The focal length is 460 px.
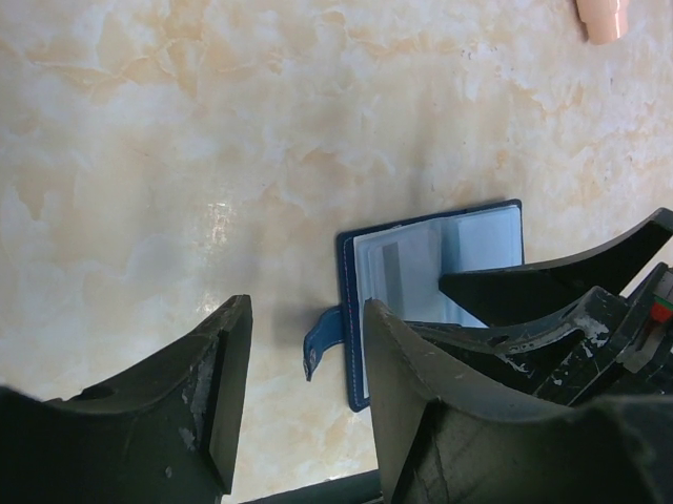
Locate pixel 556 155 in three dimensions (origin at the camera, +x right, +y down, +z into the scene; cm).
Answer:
(17.2, -7.5, 36.7)

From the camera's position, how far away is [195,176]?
0.193 m

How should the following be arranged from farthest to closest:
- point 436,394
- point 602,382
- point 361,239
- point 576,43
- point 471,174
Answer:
point 576,43
point 471,174
point 361,239
point 602,382
point 436,394

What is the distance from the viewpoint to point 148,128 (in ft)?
0.587

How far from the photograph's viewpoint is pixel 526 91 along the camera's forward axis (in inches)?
13.11

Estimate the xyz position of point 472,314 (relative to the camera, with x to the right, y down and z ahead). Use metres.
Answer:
(0.082, 0.038, 0.281)

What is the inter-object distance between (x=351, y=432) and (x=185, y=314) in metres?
0.129

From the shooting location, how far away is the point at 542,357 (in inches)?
6.80

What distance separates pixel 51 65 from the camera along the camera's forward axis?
6.13 inches

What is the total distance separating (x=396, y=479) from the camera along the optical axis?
8.8 cm

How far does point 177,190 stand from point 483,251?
20.4cm

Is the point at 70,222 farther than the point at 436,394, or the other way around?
the point at 70,222

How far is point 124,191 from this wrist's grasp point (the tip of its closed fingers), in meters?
0.090

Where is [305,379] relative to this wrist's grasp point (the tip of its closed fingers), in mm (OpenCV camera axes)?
(-6, 49, 93)

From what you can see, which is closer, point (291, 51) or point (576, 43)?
point (291, 51)

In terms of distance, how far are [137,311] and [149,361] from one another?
0.106 metres

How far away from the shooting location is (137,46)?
173 mm

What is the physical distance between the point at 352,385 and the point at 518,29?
0.264m

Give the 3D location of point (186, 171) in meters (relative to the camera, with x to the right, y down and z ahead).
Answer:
(-0.064, -0.034, 0.191)

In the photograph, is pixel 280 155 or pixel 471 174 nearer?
pixel 280 155

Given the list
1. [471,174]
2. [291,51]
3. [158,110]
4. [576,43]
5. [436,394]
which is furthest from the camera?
[576,43]

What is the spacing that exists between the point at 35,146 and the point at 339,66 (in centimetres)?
14.6

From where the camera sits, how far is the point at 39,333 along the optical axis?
0.163 metres

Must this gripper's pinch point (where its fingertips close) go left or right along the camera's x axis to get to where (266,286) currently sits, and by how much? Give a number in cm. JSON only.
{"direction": "left", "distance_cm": 2.4}

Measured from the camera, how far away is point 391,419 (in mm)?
94

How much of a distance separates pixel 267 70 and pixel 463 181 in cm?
15.2

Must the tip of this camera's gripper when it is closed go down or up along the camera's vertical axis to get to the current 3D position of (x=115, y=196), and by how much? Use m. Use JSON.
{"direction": "up", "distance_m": 0.041}
